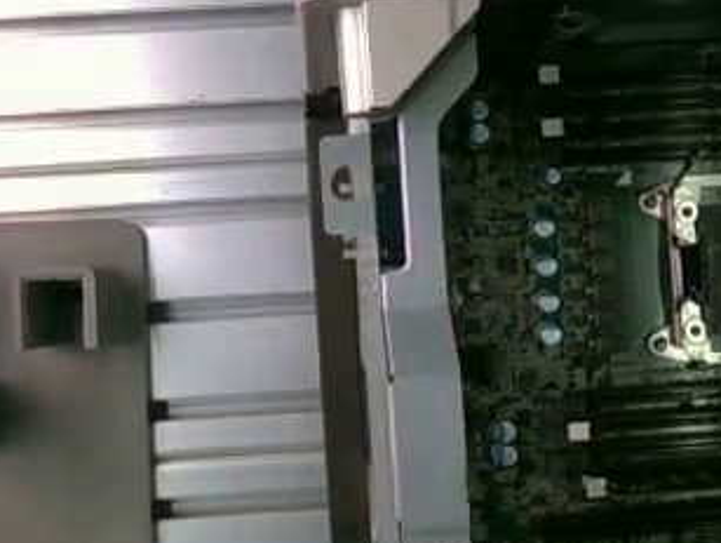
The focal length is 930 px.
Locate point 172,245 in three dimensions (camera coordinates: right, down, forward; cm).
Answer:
(-7.7, -1.1, 38.1)

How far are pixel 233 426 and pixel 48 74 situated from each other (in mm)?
163

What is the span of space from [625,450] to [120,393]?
0.201 metres

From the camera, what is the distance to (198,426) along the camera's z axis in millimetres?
381

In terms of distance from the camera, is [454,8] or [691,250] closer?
[454,8]

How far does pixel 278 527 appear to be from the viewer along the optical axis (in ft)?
1.250

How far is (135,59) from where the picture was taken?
380 mm

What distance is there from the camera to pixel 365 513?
36.4 centimetres

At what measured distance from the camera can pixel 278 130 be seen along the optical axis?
0.383 m

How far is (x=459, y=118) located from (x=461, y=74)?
0.443ft

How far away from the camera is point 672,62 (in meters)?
0.369

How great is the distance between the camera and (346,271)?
1.190 ft

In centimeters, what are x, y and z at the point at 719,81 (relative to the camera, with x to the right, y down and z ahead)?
(14.3, -7.6, 36.9)

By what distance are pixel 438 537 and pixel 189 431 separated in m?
0.189

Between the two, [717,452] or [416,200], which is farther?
[717,452]

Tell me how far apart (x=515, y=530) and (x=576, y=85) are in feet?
0.578

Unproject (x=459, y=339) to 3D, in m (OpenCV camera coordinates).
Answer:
(0.039, 0.026, 0.365)

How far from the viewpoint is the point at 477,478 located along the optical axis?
1.200 feet

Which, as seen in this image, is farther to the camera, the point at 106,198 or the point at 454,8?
the point at 106,198

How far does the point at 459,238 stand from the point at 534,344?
51 millimetres

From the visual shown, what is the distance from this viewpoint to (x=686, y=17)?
13.04 inches
